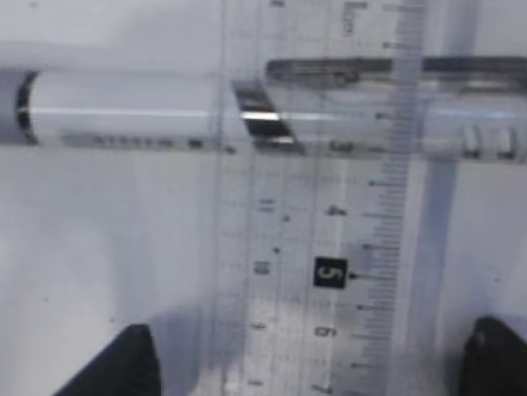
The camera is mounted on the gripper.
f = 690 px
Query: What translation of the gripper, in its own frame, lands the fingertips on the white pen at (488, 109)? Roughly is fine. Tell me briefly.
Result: The fingertips need to go 0.03 m right, 0.04 m up and 0.00 m back.
